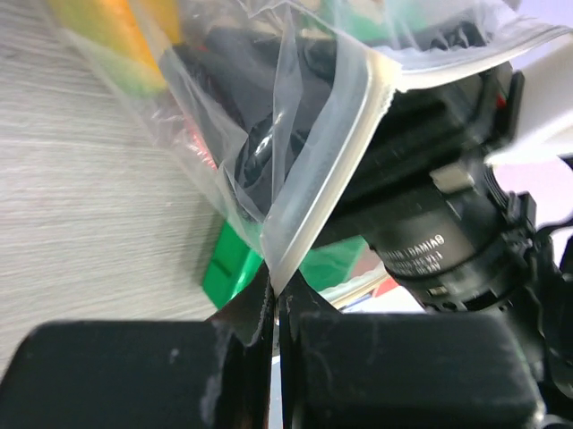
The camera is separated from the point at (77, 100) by 230 mm.
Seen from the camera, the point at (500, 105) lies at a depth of 119 mm.
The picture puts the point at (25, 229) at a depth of 246 mm.
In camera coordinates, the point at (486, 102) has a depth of 109 mm.
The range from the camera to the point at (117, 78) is 239 mm.
